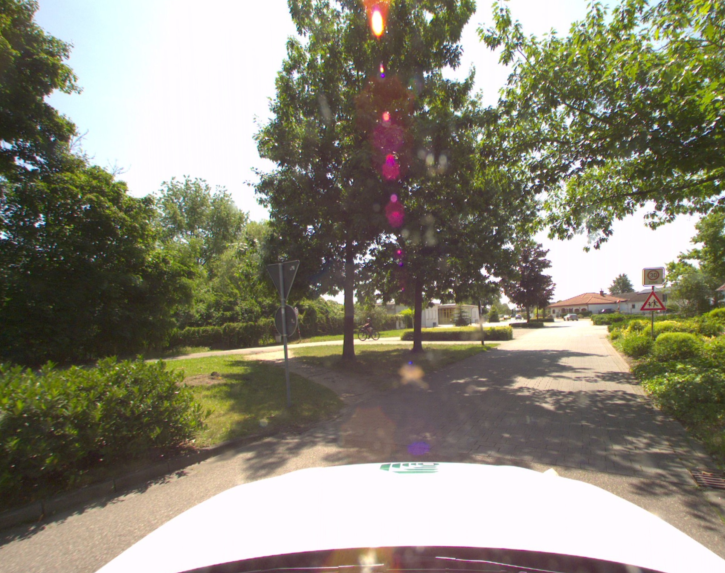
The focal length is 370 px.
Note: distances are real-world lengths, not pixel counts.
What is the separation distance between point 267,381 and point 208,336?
1769 cm

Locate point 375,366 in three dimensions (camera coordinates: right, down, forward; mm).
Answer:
(464, 2607, 11844)

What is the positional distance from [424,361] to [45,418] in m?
10.5

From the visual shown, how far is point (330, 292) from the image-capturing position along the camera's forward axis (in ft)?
50.3

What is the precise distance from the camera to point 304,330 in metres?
28.9

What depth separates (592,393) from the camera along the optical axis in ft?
21.8

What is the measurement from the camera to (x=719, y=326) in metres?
13.5

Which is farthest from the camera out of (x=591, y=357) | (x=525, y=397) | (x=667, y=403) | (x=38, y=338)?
(x=38, y=338)

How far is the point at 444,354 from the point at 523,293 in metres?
30.3

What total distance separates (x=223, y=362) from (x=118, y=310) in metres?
5.26

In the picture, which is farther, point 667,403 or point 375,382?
point 375,382

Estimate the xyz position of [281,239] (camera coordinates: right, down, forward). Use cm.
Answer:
(-235, -134, 1147)

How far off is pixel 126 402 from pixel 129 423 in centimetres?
34

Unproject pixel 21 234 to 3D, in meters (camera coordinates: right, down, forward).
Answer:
(-12.41, -1.77, 15.32)

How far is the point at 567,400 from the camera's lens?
6.11m

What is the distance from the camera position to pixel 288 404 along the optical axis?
23.1ft

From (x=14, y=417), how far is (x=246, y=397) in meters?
4.42

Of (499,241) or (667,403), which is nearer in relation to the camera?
(667,403)

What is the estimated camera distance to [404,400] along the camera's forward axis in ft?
23.0

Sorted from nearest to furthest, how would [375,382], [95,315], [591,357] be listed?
[375,382] → [591,357] → [95,315]

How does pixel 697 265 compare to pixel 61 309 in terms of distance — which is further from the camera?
pixel 697 265

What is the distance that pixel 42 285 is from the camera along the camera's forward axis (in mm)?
14234

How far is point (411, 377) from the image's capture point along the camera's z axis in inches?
383
